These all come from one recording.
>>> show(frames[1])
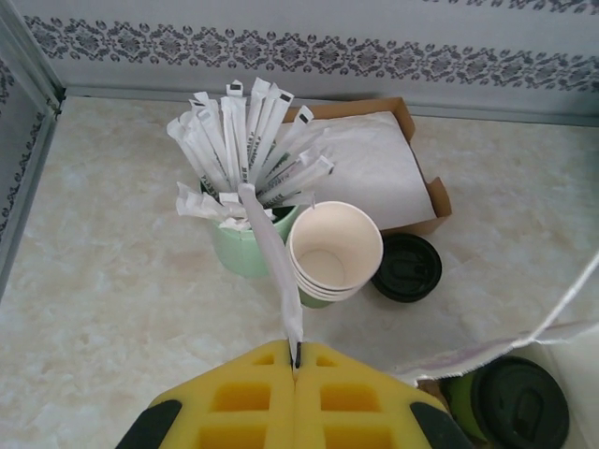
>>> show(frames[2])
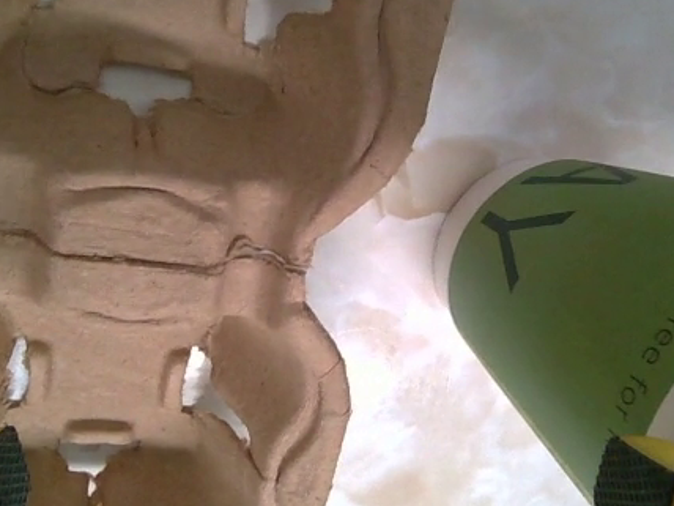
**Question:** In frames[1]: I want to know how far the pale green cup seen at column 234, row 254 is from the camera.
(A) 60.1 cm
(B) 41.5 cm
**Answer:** (B)

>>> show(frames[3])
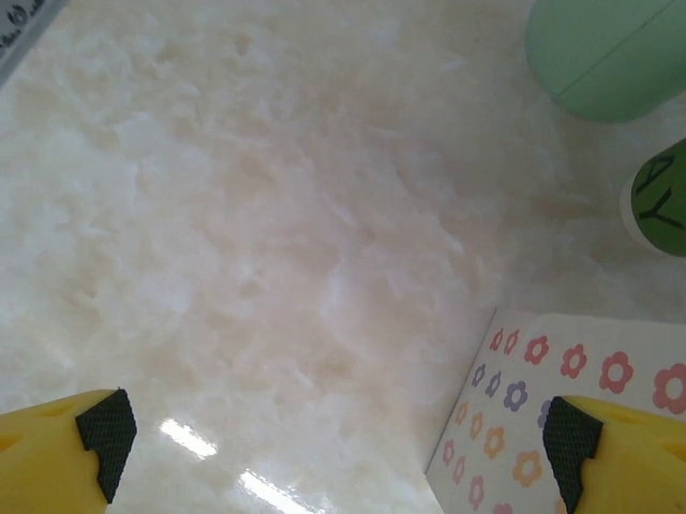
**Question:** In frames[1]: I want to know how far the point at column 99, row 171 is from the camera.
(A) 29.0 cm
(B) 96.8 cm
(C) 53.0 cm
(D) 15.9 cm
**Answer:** (C)

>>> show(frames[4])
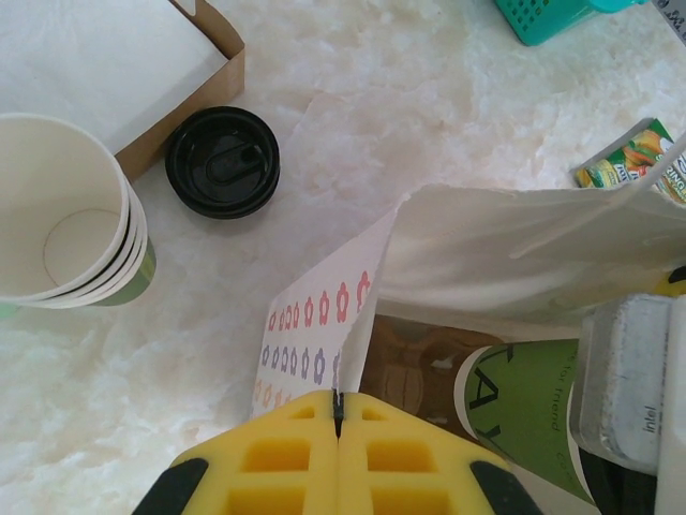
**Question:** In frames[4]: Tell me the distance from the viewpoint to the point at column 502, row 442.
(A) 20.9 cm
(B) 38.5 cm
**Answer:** (A)

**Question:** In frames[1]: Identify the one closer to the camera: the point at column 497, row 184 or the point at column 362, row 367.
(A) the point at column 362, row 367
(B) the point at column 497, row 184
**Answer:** (A)

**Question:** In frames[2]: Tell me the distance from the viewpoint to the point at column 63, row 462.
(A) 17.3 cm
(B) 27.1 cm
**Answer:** (A)

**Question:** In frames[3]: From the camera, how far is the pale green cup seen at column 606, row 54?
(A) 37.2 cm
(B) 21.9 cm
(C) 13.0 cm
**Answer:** (B)

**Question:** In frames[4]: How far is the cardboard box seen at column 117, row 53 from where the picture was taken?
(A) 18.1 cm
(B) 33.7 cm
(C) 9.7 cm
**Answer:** (B)

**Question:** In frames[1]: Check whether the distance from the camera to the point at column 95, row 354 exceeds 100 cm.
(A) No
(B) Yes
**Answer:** (A)

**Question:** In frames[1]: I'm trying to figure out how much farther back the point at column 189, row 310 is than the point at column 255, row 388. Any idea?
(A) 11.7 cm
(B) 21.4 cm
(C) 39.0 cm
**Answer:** (C)

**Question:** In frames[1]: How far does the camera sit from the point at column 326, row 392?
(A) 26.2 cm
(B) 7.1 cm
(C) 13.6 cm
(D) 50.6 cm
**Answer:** (B)

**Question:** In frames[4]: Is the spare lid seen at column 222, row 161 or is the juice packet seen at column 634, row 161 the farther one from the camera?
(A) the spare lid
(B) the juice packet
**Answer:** (B)

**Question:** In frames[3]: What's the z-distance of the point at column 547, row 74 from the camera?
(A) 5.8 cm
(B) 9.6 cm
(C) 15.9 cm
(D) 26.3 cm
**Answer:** (D)

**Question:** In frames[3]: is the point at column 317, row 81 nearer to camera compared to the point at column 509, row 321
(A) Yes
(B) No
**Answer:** (B)

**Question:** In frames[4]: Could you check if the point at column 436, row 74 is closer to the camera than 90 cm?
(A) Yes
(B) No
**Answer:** (A)

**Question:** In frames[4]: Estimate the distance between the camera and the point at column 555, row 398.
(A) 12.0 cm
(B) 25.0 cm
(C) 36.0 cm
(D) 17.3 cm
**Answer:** (D)

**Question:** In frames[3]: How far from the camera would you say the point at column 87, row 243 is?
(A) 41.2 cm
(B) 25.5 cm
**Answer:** (B)

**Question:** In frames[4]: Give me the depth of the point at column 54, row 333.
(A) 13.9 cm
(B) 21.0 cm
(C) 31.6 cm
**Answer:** (C)

